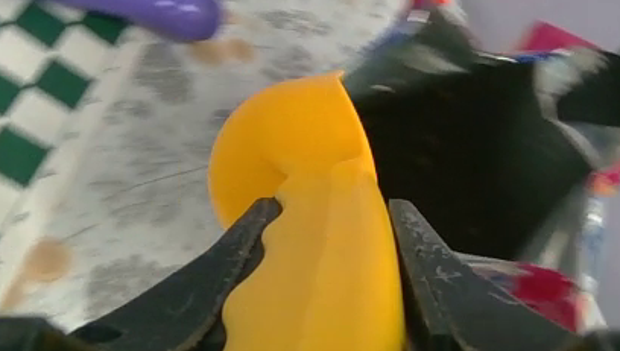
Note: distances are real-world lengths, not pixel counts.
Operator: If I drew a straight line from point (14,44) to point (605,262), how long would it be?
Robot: Roughly 779mm in a straight line.
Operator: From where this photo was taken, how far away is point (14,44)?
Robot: It's about 483mm away.
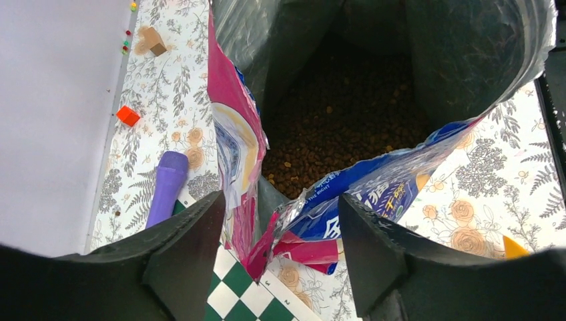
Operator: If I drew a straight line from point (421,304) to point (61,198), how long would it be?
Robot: Roughly 575mm in a straight line.
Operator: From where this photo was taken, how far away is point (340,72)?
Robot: It's about 332mm away.
